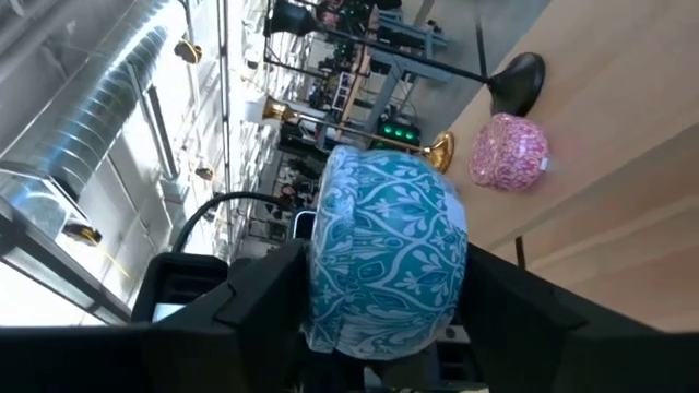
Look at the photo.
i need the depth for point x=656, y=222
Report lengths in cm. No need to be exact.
Its depth is about 33 centimetres.
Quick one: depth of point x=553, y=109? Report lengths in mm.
The depth is 284 millimetres.
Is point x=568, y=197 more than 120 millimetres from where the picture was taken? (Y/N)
Y
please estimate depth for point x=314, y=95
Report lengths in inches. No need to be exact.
Roughly 167 inches.
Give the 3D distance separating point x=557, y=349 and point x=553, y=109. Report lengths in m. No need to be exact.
I get 0.27 metres.
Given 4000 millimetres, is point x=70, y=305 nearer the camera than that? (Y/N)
Y
